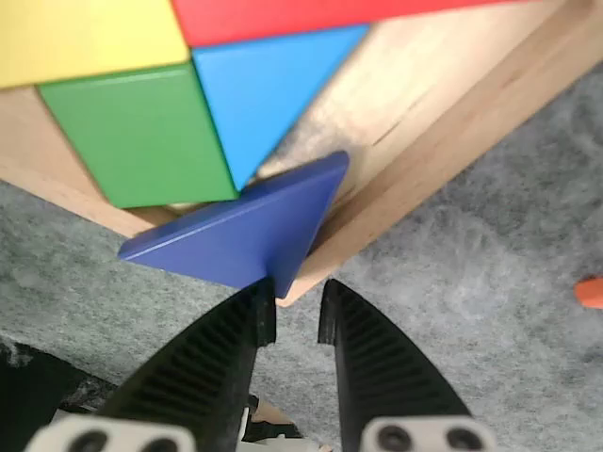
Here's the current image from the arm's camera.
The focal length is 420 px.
What's the 3D distance the point at column 431, row 265 to the square wooden tray seen at column 452, row 141 (metres)? Leave out the unit. -> 0.05
What's the 3D distance the point at column 146, row 245 to the point at column 498, row 31 (metres)? Leave out the unit. -> 0.10
What's the 3D distance the point at column 157, row 435 to the point at column 24, row 294 (metres)? Leave out the unit. -> 0.12
